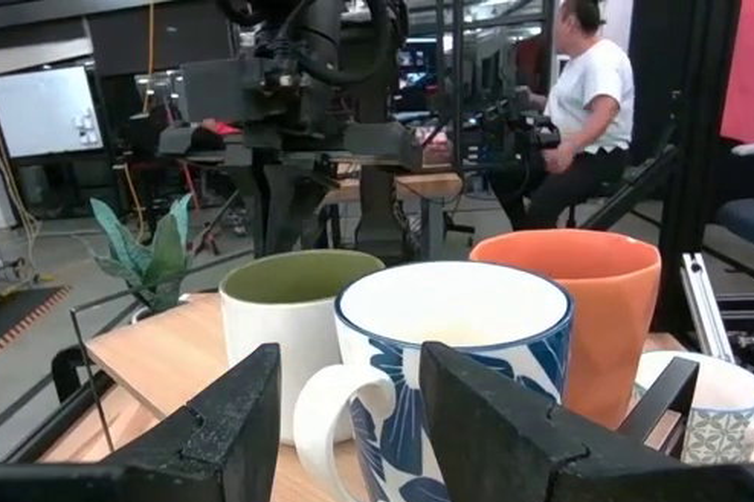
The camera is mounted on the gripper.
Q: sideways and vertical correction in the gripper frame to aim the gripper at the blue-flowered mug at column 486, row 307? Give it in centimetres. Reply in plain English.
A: Move 6.0cm to the right and 2.0cm down.
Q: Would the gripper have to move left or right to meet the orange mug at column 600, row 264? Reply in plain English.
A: Confirmed: right.
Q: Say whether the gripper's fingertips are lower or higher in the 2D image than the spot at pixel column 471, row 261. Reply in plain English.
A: In the 2D image, the gripper's fingertips appear lower than the spot at pixel column 471, row 261.
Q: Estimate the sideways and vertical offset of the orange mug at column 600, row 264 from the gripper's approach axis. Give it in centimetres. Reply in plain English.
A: Shift 14.6cm to the right and 2.7cm down.
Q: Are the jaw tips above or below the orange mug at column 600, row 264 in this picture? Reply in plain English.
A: The jaw tips appear below the orange mug at column 600, row 264 in the picture.
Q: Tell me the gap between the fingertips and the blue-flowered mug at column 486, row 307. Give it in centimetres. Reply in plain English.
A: The blue-flowered mug at column 486, row 307 is 10.1cm away.
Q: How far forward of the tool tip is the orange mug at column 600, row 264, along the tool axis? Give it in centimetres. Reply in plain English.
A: It's 15.1cm.
